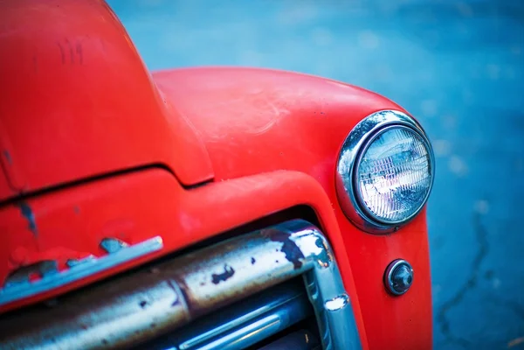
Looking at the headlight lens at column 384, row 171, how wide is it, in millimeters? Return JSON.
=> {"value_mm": 213}
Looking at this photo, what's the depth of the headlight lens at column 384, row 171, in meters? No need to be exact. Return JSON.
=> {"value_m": 1.46}
